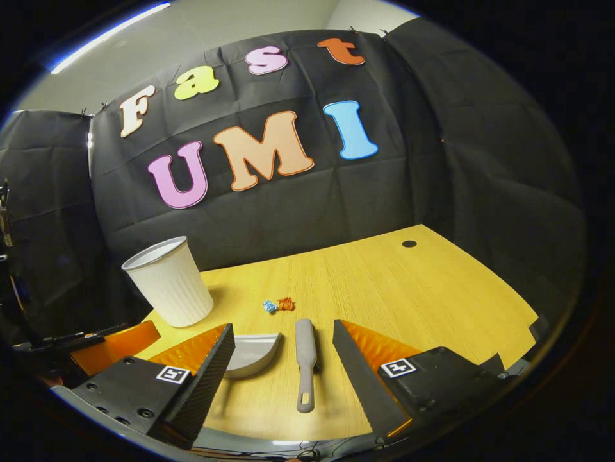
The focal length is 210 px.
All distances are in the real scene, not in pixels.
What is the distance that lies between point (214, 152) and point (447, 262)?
3.171 ft

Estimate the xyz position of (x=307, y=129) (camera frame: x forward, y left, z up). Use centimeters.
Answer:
(72.9, -1.1, 45.8)

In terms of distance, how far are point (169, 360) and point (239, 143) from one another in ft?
2.728

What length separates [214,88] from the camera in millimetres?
628

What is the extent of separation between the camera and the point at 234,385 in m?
0.267

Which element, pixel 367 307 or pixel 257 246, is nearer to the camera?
pixel 367 307

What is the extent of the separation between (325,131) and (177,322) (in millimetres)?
925

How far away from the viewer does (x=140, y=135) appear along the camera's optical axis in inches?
25.11

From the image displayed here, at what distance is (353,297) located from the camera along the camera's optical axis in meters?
0.515

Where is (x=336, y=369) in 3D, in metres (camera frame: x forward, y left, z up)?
(0.295, -0.064, -0.287)

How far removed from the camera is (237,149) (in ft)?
2.390

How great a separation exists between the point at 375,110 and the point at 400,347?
3.096 feet

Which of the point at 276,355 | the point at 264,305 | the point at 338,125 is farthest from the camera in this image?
the point at 338,125

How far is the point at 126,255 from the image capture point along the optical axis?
804 mm

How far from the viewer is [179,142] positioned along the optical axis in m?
0.684

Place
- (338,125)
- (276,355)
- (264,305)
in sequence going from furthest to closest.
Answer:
(338,125) > (264,305) > (276,355)

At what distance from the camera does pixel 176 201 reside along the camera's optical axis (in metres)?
0.762

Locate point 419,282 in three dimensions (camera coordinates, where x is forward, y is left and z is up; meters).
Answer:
(0.494, -0.318, -0.155)

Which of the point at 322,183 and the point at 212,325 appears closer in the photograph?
the point at 212,325

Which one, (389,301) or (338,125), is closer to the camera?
(389,301)

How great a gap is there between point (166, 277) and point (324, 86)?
3.232 feet

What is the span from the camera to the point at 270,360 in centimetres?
33.7

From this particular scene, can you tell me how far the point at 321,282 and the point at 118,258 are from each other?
3.795 feet
